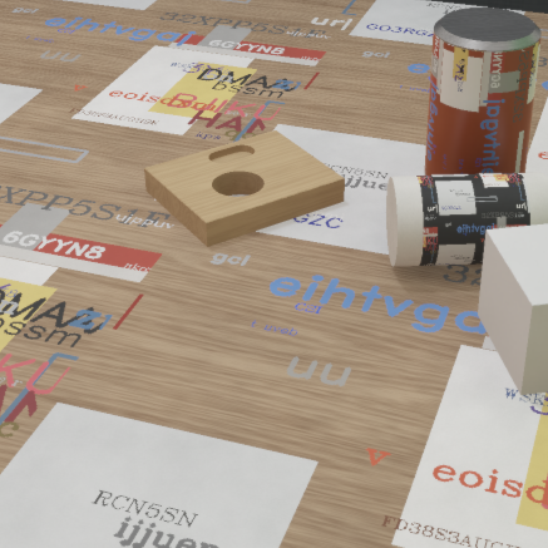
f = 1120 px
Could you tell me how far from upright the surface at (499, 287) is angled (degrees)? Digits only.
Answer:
0
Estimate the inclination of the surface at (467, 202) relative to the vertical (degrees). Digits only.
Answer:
53
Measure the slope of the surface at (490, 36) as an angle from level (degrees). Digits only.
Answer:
2
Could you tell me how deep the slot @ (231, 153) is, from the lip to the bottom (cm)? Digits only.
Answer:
0.5
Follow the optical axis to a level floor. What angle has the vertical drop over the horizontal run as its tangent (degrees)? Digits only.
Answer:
34
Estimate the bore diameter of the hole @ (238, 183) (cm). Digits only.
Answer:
3.4
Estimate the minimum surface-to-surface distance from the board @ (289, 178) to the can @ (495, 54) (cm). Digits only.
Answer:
5.4
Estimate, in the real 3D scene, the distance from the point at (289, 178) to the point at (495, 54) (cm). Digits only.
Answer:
16.0
